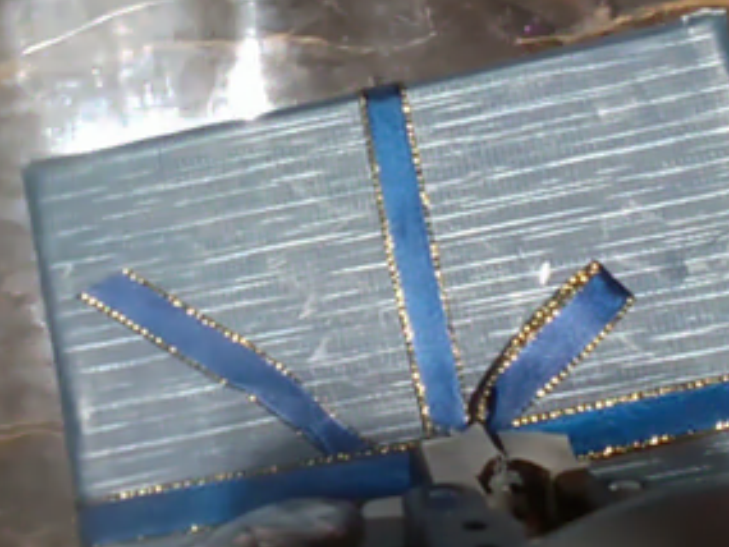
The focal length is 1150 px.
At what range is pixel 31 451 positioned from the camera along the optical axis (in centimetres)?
33.9

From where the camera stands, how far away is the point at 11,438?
13.31 inches

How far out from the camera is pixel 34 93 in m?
0.343

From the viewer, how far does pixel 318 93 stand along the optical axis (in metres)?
0.352

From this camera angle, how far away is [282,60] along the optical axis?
0.351 metres

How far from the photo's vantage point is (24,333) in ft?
1.114

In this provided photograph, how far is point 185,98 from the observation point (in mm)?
348

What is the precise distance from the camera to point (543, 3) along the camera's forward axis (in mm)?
361

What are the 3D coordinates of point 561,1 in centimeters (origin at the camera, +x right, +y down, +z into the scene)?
(6.1, -8.5, 36.2)

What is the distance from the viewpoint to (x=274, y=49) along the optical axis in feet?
1.152

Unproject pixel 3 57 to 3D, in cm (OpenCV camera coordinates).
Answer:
(-10.9, -6.5, 34.2)
